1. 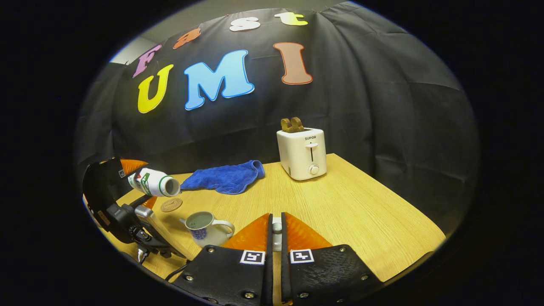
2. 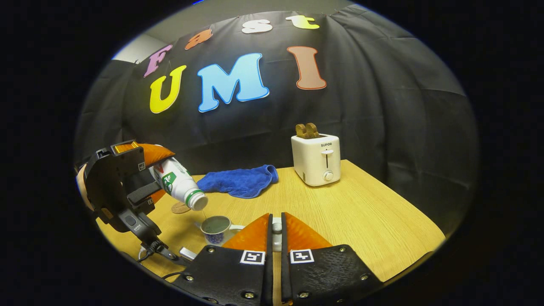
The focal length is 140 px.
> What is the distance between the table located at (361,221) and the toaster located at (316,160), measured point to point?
about 0.236 m
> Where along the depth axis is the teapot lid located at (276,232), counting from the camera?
about 0.101 m
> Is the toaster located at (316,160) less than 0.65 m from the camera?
yes
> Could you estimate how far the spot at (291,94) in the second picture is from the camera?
about 0.589 m
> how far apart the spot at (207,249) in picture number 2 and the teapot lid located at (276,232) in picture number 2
about 0.061 m
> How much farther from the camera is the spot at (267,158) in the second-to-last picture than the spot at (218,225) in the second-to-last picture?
about 0.490 m
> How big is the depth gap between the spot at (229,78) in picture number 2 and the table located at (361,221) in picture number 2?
about 0.366 m
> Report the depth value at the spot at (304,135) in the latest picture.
about 0.469 m
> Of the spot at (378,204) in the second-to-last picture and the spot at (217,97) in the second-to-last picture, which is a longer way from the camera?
the spot at (217,97) in the second-to-last picture
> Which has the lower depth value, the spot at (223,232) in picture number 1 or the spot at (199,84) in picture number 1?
the spot at (223,232) in picture number 1
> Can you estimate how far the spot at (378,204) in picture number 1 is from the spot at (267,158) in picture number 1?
about 0.543 m
